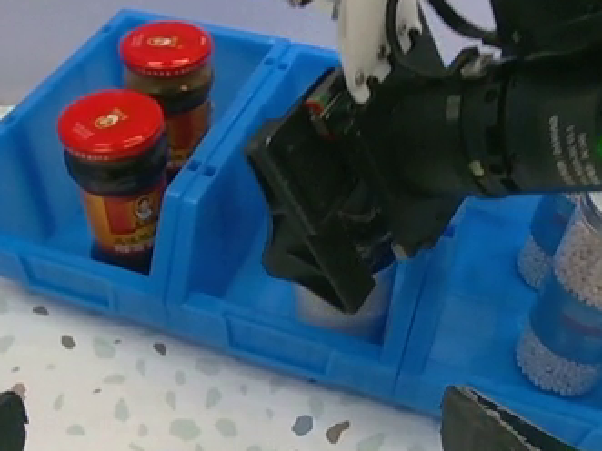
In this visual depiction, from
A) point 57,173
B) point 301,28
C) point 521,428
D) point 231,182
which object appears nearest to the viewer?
point 521,428

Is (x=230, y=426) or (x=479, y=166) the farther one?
(x=230, y=426)

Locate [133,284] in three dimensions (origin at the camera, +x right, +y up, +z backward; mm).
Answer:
(-108, -38, -451)

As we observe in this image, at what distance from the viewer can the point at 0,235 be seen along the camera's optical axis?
0.481 meters

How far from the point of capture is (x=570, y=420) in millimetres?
396

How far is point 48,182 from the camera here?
534 millimetres

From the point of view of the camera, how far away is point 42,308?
1.659 ft

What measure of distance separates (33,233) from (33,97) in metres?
0.101

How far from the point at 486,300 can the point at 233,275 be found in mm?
188

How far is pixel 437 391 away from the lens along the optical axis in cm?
41.4

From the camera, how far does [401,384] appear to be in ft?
1.377

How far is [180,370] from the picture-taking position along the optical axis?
47.1 centimetres

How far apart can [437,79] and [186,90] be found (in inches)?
9.68

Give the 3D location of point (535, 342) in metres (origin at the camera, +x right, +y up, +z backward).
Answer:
(0.150, -0.075, -0.454)

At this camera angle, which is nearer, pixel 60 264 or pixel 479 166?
pixel 479 166

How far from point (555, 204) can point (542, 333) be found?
0.309 ft

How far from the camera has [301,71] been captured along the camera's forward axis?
0.565 meters

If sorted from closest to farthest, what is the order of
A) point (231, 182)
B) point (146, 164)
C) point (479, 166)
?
1. point (479, 166)
2. point (146, 164)
3. point (231, 182)

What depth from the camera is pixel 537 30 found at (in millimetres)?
255

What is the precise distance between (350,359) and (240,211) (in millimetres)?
146

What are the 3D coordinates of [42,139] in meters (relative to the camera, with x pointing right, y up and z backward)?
(-0.189, 0.063, -0.515)

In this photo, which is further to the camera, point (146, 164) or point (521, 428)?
point (146, 164)

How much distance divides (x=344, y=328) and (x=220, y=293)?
0.351 feet
